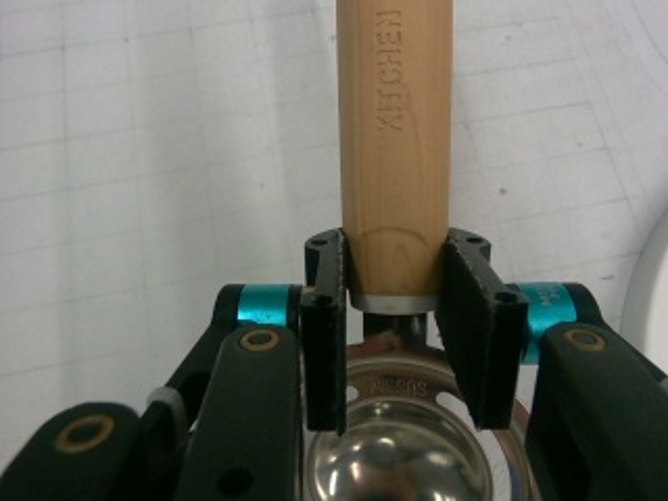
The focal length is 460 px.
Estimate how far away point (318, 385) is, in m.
0.076
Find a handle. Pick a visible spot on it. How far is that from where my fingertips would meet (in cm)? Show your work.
Where the fingertips would meet: at (382, 276), depth ~ 11.2 cm
Handle: at (393, 32), depth ~ 8.9 cm
Ahead = object depth - fingertip depth = 8.9 - 11.2 = -2.3 cm
Right of the fingertips ~ 0.0 cm
Down from the fingertips ~ -4.9 cm
Total distance = sqrt(ahead**2 + right**2 + down**2) = sqrt((-2.3)**2 + 0.0**2 + (-4.9)**2) = 5.4 cm
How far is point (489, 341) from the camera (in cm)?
7.2
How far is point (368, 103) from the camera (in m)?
0.092
